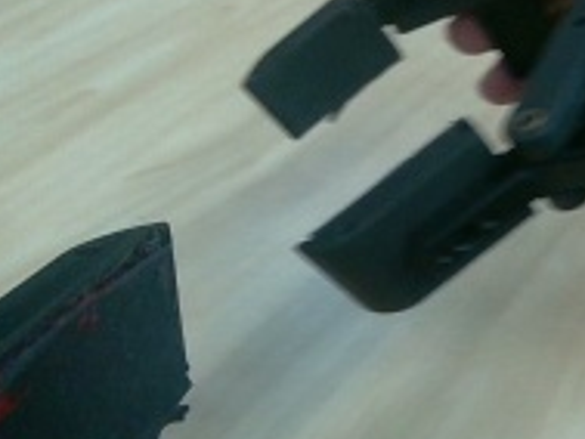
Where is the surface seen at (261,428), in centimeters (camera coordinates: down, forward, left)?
(7.7, 25.3, 1.0)

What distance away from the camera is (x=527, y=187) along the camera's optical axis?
12.2 cm

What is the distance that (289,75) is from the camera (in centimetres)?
18.9

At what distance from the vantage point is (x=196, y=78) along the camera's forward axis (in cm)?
36.8

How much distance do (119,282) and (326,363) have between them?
19.7 cm

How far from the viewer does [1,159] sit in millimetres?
334

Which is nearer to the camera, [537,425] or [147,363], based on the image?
[147,363]

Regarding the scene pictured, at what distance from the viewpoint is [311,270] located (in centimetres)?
29.5

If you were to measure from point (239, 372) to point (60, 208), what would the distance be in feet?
0.368

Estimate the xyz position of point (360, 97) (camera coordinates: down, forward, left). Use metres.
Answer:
(-0.065, 0.361, -0.037)

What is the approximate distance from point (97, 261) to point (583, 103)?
8.7 centimetres

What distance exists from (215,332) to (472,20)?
15.9 centimetres

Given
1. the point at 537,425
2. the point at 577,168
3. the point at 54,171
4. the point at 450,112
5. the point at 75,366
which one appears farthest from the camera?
the point at 450,112

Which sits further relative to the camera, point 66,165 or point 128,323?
point 66,165

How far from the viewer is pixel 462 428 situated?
250 millimetres

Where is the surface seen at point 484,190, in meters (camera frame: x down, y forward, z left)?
(-0.006, 0.126, -0.037)

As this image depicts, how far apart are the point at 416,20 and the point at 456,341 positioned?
0.467 feet

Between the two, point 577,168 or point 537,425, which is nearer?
point 577,168

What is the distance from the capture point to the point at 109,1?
0.405 meters

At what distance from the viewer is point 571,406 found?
0.254 metres

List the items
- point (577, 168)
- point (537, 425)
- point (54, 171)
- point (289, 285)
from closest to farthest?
point (577, 168) → point (537, 425) → point (289, 285) → point (54, 171)

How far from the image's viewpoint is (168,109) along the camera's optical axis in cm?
35.4

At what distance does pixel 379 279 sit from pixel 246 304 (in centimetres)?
16.1
